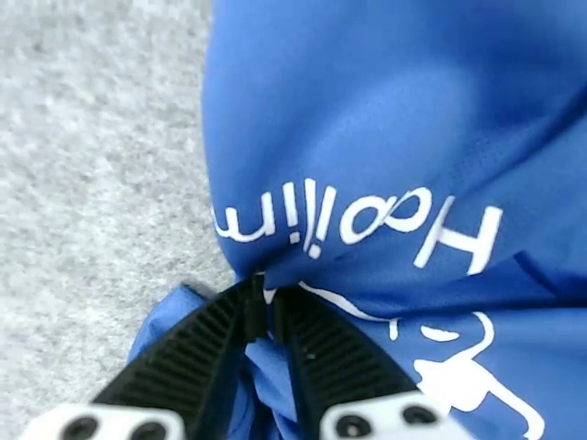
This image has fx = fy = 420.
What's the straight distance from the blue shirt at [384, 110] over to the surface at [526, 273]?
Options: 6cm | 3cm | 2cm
6cm
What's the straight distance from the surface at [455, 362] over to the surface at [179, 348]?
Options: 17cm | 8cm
8cm
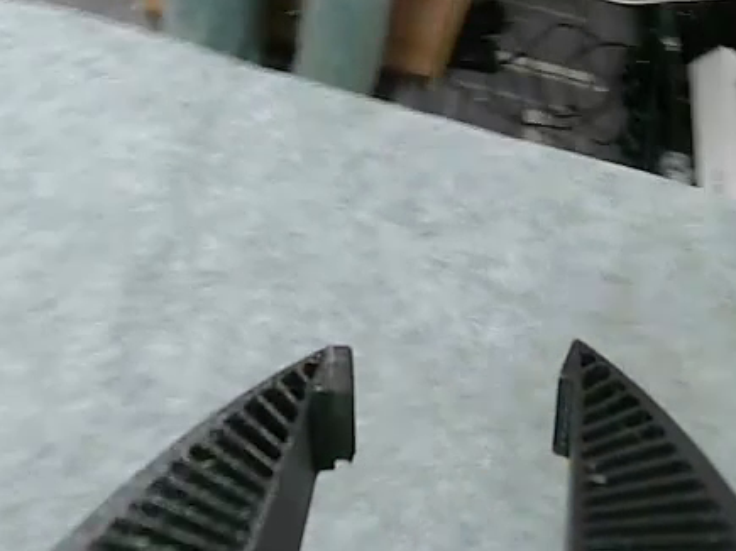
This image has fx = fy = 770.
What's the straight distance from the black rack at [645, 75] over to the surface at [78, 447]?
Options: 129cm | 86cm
129cm
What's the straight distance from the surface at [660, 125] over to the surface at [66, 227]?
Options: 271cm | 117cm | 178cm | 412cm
117cm
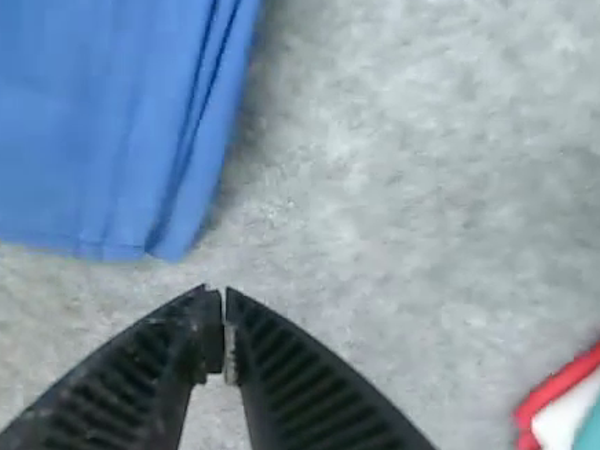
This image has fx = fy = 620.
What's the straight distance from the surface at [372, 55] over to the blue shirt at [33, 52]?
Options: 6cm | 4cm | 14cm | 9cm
9cm
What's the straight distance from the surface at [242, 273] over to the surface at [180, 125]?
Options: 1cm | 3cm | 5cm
5cm
